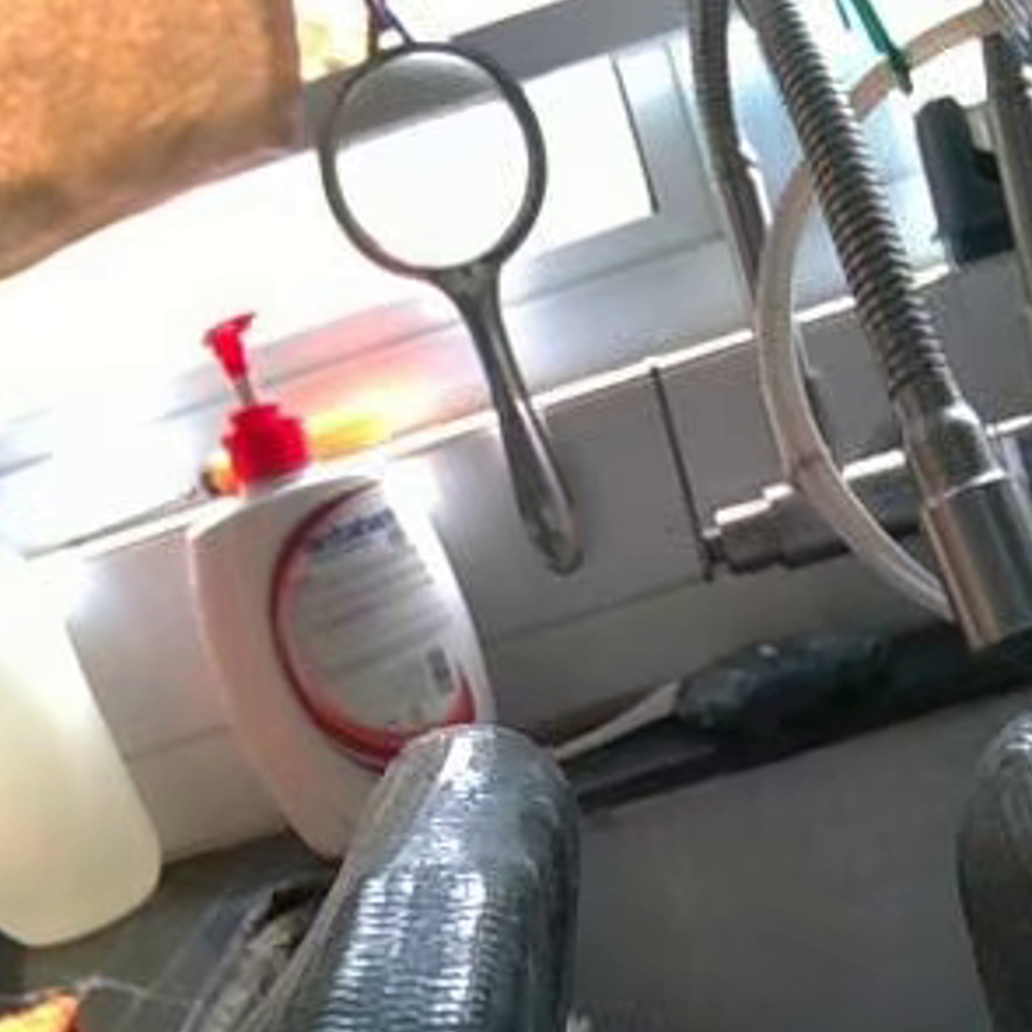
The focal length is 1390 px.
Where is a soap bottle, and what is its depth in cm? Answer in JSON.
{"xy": [334, 617], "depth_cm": 46.7}
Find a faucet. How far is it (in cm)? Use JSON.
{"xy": [981, 509], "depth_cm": 27.2}
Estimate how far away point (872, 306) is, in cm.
28.7
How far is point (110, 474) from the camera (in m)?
0.58
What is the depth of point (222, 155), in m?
0.48
